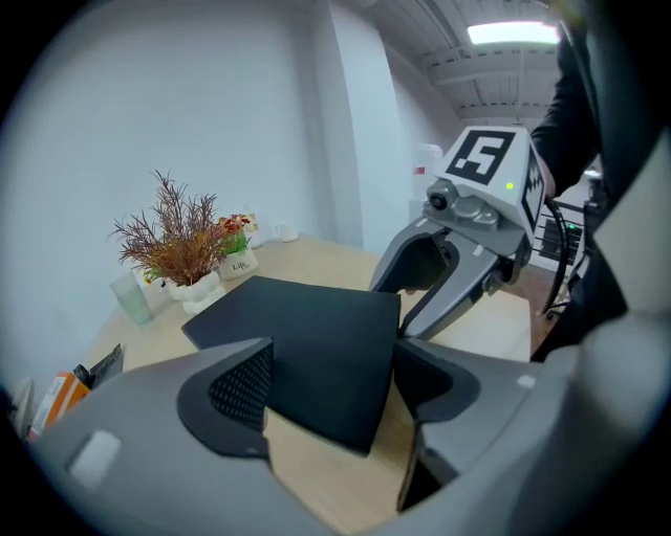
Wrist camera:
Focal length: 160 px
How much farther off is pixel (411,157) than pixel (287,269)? 60.6cm
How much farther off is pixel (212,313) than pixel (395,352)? 3.9cm
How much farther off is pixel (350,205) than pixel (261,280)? 86.9cm
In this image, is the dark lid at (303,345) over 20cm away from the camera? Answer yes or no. No
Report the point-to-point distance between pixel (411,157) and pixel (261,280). 146.7cm
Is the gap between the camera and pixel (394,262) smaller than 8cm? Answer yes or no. No
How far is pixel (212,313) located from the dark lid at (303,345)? 10.5cm
